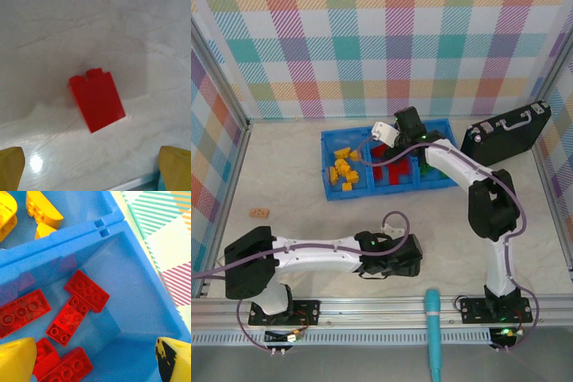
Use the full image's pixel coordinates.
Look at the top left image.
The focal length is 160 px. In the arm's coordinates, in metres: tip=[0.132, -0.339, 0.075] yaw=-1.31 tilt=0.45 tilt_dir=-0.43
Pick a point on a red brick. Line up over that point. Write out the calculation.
Red brick: at (97, 99)
Spot straight below the gripper: (72, 127)
Gap right in the picture ≈ 0.014 m
Gap up in the picture ≈ 0.029 m
Picture right, in the arm's axes = (cos(yaw), sin(yaw)) = (cos(-1.31), sin(-1.31)) = (0.258, -0.966)
Picture up, in the arm's axes = (-sin(yaw), cos(yaw)) = (0.966, 0.258)
Move = gap right * picture right + gap up * picture up = 0.014 * (0.258, -0.966) + 0.029 * (0.966, 0.258) = (0.032, -0.006) m
Goal = tip + move = (0.132, -0.339) + (0.032, -0.006) = (0.164, -0.345) m
Distance to move = sqrt(0.032^2 + (-0.006)^2) = 0.033 m
Lined up to begin with (within 0.02 m)? 0.033 >= 0.02, so no
